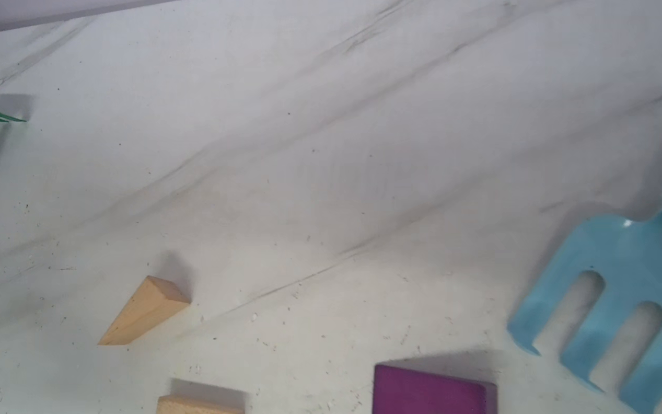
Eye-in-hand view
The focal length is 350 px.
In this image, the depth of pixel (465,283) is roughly 22.4 cm.
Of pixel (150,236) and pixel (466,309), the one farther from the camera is pixel (150,236).
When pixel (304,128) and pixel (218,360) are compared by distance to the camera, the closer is pixel (218,360).
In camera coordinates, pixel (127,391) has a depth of 23.7 cm.
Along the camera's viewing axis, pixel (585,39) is 26.1 cm out.
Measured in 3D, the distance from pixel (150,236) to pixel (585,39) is 33.2 cm.
